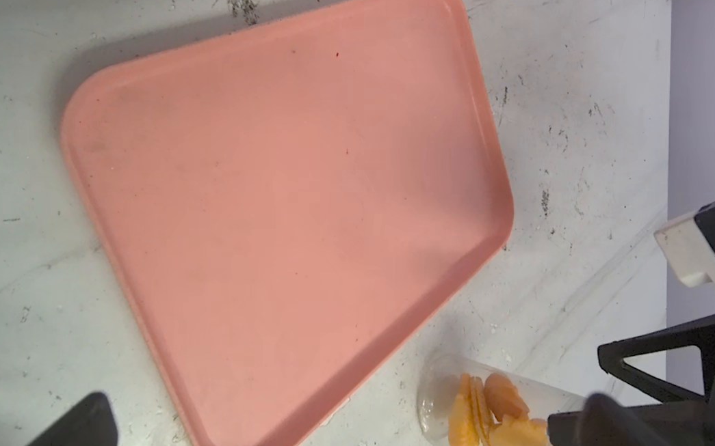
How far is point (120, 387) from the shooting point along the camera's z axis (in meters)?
0.237

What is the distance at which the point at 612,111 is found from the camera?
57.7 cm

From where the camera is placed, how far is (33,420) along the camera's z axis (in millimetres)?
215

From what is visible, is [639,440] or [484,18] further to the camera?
[484,18]

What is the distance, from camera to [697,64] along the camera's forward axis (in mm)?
720

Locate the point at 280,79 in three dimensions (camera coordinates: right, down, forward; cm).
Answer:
(-4.7, -8.3, 27.4)

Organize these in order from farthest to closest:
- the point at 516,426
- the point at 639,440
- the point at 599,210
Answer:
the point at 599,210, the point at 516,426, the point at 639,440

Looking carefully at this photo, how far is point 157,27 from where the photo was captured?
231mm

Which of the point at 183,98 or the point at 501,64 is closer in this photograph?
the point at 183,98

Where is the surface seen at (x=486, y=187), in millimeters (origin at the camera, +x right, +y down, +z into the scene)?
(114, -31, 408)

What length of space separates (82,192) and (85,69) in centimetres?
5.7

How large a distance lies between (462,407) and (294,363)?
0.448 feet

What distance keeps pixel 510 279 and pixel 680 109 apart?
1.725 feet

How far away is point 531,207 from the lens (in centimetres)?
46.3

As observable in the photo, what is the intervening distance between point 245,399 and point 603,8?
579 mm

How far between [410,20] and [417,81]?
44mm

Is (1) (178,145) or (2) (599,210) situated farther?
(2) (599,210)

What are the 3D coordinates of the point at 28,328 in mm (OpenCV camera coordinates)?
(-146, 43, 210)

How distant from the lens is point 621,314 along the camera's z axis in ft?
1.971

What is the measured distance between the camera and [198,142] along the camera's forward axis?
24.6 cm

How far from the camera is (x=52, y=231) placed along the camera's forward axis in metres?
0.212

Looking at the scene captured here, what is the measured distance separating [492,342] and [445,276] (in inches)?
3.70

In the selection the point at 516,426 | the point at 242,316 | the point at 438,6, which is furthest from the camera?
the point at 438,6
